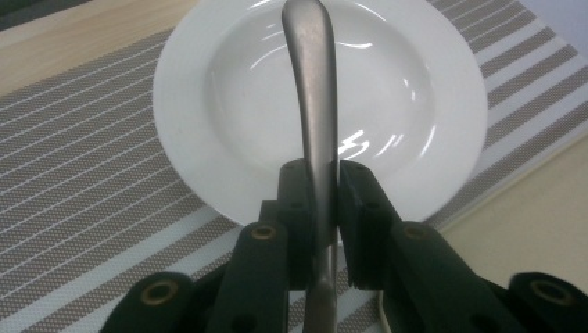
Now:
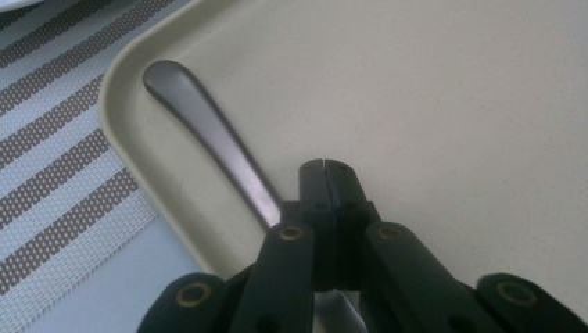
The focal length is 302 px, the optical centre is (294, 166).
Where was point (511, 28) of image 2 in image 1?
out of view
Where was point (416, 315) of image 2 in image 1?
on the gripper
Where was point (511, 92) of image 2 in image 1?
out of view
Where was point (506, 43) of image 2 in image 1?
out of view
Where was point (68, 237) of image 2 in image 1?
out of view
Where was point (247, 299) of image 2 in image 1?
on the gripper
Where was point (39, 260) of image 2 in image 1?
out of view
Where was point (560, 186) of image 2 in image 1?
out of view
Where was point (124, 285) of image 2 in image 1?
out of view
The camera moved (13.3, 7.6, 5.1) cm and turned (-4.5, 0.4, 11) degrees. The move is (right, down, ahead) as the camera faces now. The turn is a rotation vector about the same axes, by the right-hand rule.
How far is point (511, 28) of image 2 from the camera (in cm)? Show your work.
Same point in image 1: out of view, so can't triangulate
Depth ~ 13.7 cm
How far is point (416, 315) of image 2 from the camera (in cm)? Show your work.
Same point in image 1: it moves with the camera, so can't triangulate
Depth ~ 4.9 cm
